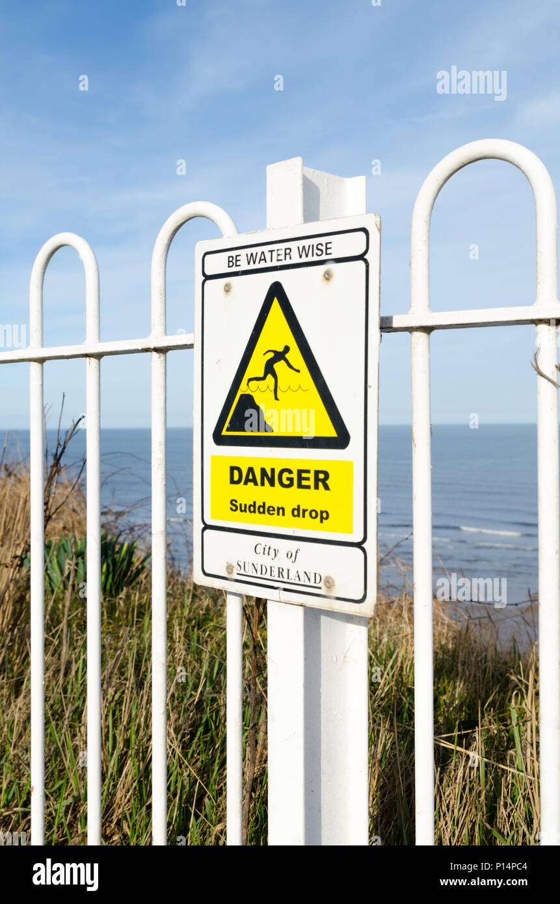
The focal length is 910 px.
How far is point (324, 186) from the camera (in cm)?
104.2
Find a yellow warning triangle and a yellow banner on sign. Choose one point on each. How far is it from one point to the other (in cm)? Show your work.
Yellow warning triangle: at (279, 387), depth ~ 100.4 cm
Yellow banner on sign: at (282, 491), depth ~ 100.1 cm
Difference in the image plane ~ 11.6 cm
Depth difference = 100.4 - 100.1 = 0.3 cm
Distance = sqrt(difference in the image plane**2 + depth difference**2) = sqrt(11.6**2 + 0.3**2) = 11.6 cm
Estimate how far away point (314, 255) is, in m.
0.984
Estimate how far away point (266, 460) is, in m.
1.012
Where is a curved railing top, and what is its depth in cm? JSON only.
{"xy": [164, 250], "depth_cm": 115.9}
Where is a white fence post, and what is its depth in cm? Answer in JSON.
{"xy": [316, 635], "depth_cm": 102.0}
